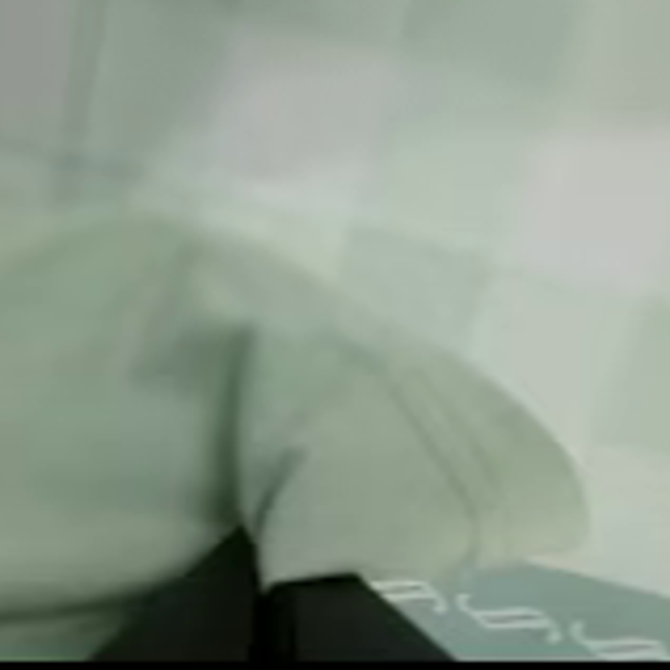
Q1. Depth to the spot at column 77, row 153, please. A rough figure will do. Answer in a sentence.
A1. The spot at column 77, row 153 sits about 9 inches away.

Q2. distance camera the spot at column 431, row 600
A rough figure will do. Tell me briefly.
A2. Estimated at 11 inches.

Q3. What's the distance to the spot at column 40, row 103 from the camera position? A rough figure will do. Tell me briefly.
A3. Maybe 9 inches.

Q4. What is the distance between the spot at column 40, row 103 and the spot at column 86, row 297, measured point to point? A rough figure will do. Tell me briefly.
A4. Close to 2 inches.

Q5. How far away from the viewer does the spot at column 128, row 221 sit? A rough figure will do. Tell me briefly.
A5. Around 10 inches.

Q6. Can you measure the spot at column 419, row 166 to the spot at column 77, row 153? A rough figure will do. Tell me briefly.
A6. About 3 inches, straight-line.

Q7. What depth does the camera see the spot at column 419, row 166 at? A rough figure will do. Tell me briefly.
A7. 9 inches from the camera.

